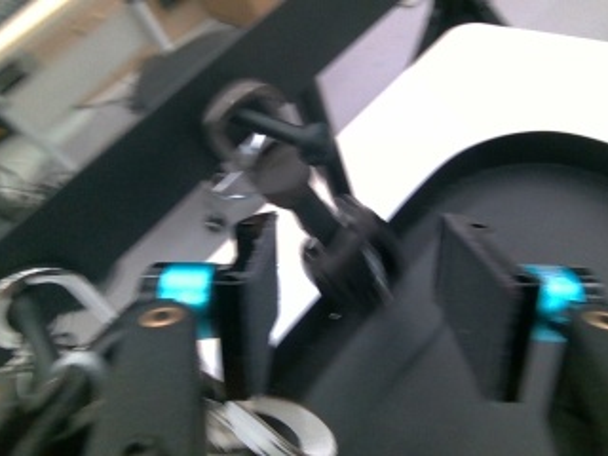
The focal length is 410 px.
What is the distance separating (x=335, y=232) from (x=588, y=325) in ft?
0.417

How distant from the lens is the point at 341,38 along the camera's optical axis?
12.8cm

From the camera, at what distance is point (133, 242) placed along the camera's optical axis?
0.363 ft

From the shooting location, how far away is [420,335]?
241mm

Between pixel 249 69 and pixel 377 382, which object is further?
pixel 377 382

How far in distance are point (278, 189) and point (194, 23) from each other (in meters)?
2.451

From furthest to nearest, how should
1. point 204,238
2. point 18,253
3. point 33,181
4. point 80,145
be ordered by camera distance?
point 80,145 > point 33,181 > point 204,238 > point 18,253

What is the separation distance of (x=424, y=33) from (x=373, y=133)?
89.5cm

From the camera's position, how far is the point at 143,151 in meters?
0.104

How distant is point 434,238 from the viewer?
10.85 inches

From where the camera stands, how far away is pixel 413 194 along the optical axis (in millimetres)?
267

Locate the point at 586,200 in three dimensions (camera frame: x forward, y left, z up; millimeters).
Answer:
(252, -178, 17)

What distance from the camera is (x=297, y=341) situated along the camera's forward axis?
24.8 centimetres

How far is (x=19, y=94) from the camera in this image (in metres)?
1.389

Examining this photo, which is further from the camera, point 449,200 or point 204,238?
point 204,238

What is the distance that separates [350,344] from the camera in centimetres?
25.3

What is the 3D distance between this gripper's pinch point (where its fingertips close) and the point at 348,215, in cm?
7.5

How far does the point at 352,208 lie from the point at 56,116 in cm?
164.4

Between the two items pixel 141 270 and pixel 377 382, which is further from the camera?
pixel 141 270

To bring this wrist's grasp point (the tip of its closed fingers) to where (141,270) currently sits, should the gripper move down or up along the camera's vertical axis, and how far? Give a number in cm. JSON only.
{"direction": "down", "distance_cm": 12.5}

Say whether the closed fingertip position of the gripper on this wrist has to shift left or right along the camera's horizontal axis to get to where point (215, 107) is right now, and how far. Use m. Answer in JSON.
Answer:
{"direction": "left", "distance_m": 0.037}

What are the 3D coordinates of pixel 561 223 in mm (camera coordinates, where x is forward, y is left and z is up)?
(251, -161, 3)

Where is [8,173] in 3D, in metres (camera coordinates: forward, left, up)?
(1.844, 1.292, 0.238)

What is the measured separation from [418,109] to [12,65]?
147.4cm

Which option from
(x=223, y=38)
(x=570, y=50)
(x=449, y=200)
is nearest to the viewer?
(x=449, y=200)

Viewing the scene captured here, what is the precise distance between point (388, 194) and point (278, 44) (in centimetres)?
22.7

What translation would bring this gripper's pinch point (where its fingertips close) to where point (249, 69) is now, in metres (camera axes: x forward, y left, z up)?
(0.001, 0.029, 0.051)
